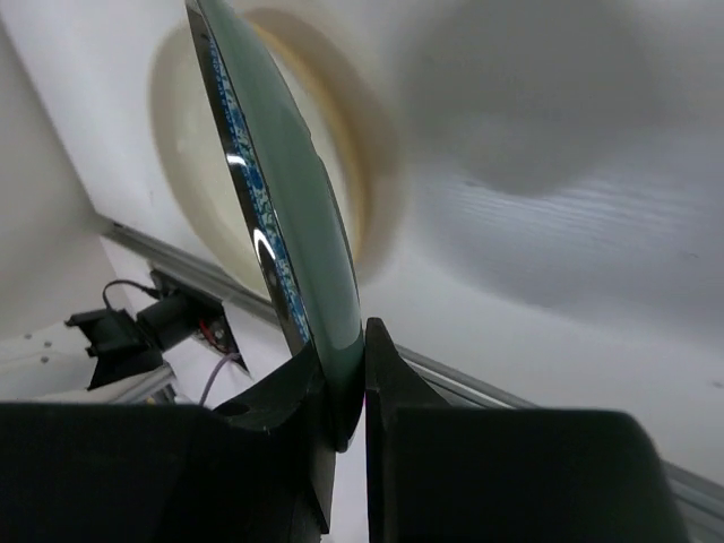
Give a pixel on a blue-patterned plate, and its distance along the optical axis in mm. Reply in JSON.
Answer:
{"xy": [283, 225], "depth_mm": 96}

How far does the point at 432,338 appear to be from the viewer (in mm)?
303

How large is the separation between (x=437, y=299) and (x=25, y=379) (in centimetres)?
41.4

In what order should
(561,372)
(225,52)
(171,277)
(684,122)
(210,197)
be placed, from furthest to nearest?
(171,277) > (210,197) > (561,372) > (684,122) > (225,52)

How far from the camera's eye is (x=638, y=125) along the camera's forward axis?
16.3 cm

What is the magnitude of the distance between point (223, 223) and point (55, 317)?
0.553 metres

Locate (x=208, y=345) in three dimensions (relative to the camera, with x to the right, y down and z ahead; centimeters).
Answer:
(-23.4, 11.1, 63.3)

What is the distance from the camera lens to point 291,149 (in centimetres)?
9.6

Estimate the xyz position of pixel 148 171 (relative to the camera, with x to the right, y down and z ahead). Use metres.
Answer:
(-0.251, -0.109, 0.495)

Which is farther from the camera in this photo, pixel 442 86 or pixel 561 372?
pixel 561 372

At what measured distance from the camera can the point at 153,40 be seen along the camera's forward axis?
35.9 centimetres

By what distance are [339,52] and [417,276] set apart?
0.453 feet

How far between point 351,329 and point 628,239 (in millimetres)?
139

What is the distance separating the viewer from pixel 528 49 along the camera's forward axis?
0.176 metres

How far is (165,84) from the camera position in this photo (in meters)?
0.325

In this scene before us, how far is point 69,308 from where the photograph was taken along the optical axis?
0.751 meters

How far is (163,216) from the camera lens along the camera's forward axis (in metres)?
0.532

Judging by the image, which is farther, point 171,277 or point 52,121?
point 52,121
